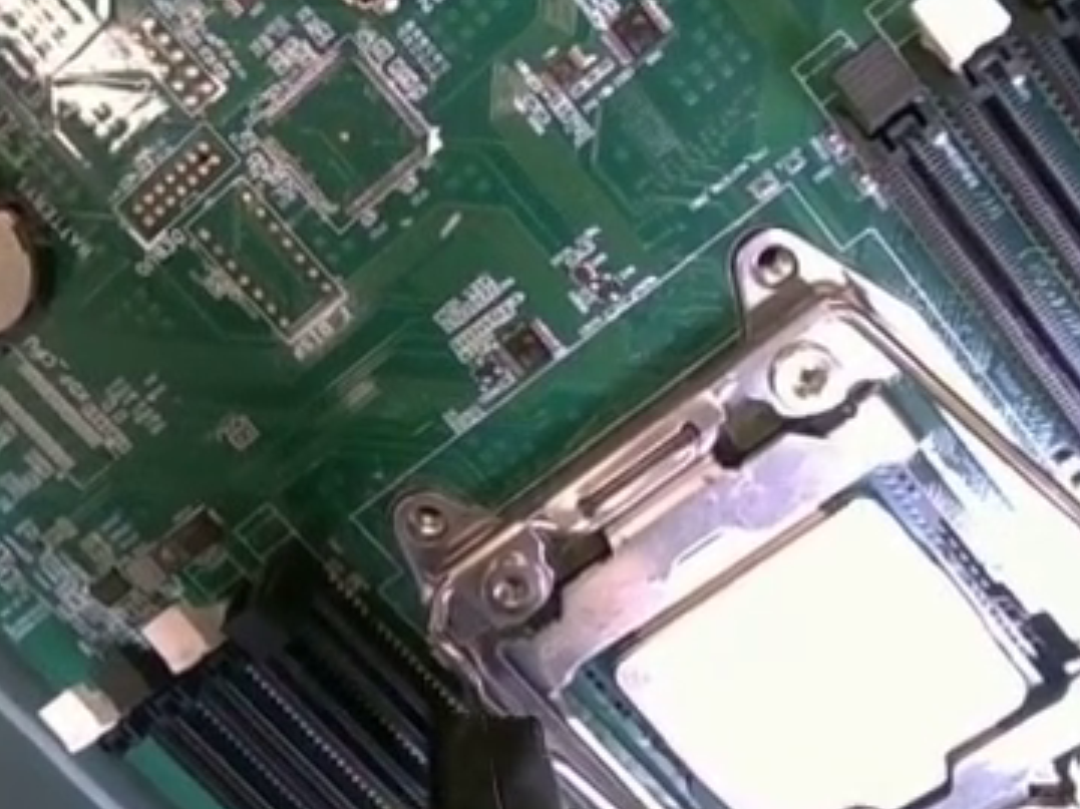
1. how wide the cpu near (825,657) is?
~0.042 m
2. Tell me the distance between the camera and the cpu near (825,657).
~0.154 m
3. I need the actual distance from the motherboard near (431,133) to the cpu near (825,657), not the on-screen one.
~0.085 m
